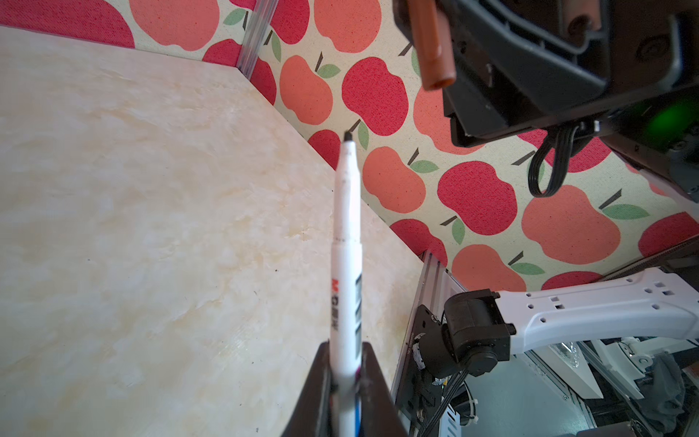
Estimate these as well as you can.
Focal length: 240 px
Taking depth into account, what's the distance between the brown pen cap at x=433, y=49 and point x=340, y=189?
(A) 5.1cm
(B) 2.4cm
(C) 1.1cm
(D) 10.8cm
A
Distance of point x=60, y=78 from the lens?
(A) 15.9cm
(B) 33.7cm
(C) 71.6cm
(D) 7.5cm
B
Distance of the brown pen cap at x=433, y=49 from the lens?
(A) 16.6cm
(B) 7.8cm
B
Is the distance from the camera to point x=306, y=53 greater than the distance to point x=147, y=321?
(A) No
(B) Yes
B
How much distance separates the camera from point x=210, y=18?
(A) 29.0cm
(B) 57.8cm
B
